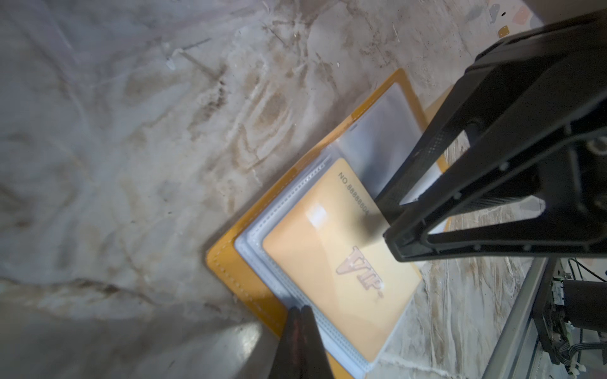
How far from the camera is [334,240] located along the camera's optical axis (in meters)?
0.100

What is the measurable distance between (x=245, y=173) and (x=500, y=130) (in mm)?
98

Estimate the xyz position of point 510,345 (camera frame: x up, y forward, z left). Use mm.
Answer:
(-148, 232, -230)

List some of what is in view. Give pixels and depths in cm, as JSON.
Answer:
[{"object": "gold card", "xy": [335, 282], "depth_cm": 10.0}]

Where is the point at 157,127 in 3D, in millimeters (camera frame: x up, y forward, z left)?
(27, 85, 56)

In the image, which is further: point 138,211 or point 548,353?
point 548,353

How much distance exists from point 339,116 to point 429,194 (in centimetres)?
8.2

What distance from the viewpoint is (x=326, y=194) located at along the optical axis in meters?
0.100

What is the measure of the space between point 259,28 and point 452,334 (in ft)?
0.809

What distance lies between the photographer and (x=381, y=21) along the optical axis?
200mm

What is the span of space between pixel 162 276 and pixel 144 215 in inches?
0.85

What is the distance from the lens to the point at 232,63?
10.8 cm

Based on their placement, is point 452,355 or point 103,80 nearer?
point 103,80

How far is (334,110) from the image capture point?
0.143 meters

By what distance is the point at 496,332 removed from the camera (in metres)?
0.217

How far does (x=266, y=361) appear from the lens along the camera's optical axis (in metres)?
0.092

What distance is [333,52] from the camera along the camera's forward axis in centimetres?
15.3
